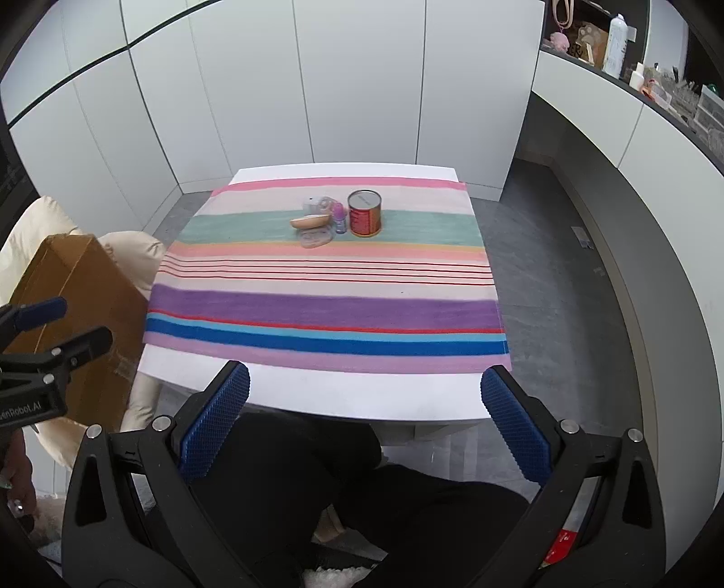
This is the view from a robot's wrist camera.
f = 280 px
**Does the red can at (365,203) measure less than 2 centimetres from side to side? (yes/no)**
no

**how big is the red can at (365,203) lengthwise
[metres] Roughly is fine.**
0.08 metres

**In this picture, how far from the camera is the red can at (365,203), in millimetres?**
430 millimetres

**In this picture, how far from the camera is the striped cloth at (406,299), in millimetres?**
395 millimetres

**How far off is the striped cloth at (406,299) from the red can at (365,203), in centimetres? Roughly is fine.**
16 centimetres

